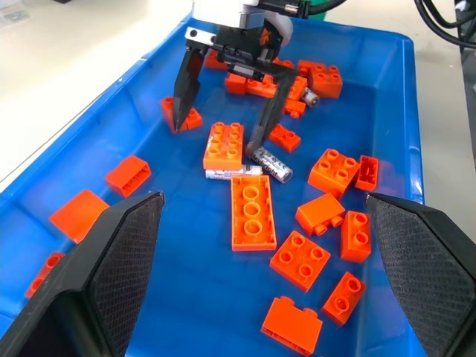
Relative to the long studded orange brick near x=224, y=152, where is the grey-silver battery near x=262, y=156 along the camera's left/right, up/down and forward/back axes?
a) right: 0.03 m, down: 0.00 m and forward: 0.01 m
b) left: 0.03 m, down: 0.00 m and forward: 0.01 m
a)
is the long studded orange brick near x=224, y=152 less than 0.046 m across
a) No
b) Yes
b)
